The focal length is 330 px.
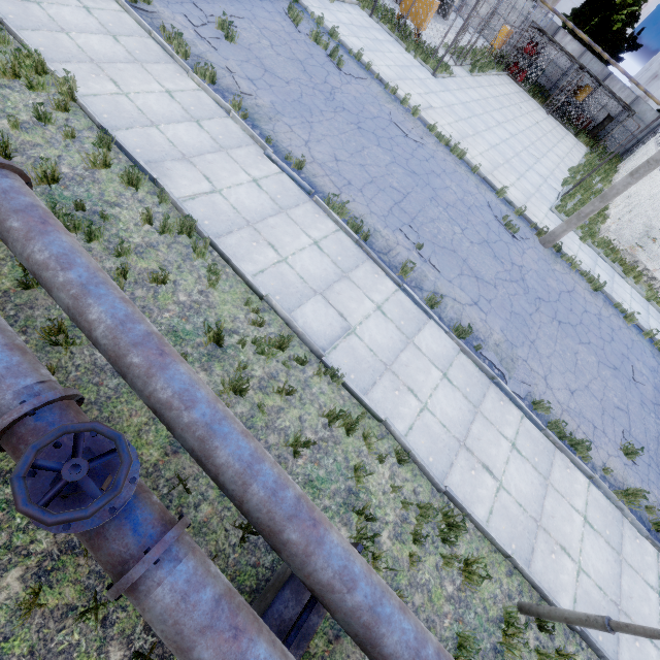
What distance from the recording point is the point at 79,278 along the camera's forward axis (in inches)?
138

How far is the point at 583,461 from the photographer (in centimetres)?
757

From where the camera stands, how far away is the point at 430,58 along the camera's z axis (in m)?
17.8

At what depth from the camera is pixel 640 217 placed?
584 inches

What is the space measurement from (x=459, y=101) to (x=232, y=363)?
19583 mm

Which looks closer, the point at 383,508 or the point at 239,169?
the point at 383,508

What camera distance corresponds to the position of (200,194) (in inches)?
258

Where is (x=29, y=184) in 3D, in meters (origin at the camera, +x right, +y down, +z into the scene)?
(-3.71, -1.80, 4.07)

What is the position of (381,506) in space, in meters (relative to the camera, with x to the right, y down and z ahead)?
(0.78, 2.70, 5.04)

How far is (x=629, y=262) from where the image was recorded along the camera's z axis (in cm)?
1537

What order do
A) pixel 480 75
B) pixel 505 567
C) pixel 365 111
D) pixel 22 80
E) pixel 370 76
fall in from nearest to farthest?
pixel 505 567, pixel 22 80, pixel 365 111, pixel 370 76, pixel 480 75

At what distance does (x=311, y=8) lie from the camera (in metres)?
14.7

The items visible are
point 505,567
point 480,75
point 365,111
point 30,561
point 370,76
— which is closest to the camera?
point 30,561

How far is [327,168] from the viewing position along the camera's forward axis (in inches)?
352

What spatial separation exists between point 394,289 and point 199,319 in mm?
4392

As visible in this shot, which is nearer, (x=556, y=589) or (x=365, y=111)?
(x=556, y=589)

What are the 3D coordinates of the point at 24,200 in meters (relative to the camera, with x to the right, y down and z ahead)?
(-3.40, -1.44, 3.67)

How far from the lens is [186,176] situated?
657cm

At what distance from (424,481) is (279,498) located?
126 inches

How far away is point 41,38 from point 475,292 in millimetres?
11351

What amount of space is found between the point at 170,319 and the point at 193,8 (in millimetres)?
11042

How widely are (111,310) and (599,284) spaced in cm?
1556

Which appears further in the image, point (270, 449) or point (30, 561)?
point (270, 449)
